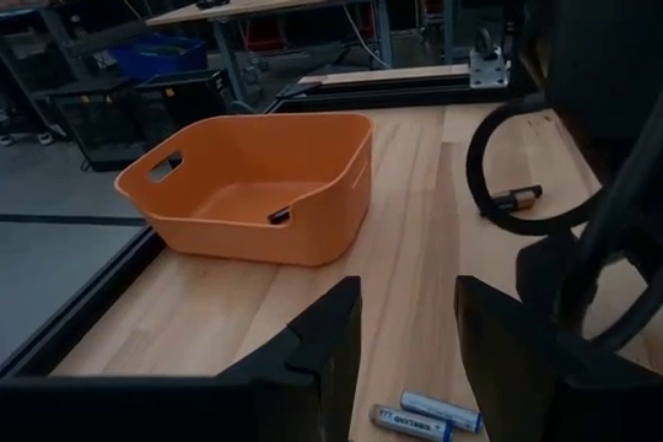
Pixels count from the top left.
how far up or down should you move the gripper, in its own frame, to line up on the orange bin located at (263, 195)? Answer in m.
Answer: 0.060 m down.
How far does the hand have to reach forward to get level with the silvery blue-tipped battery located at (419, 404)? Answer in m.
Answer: 0.072 m.
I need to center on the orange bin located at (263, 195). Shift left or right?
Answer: Left.
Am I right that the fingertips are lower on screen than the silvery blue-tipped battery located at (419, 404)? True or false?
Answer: False.
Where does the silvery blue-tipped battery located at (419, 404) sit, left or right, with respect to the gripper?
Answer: Right.
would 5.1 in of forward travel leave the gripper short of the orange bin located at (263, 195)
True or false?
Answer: True.
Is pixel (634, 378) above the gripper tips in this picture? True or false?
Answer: False.
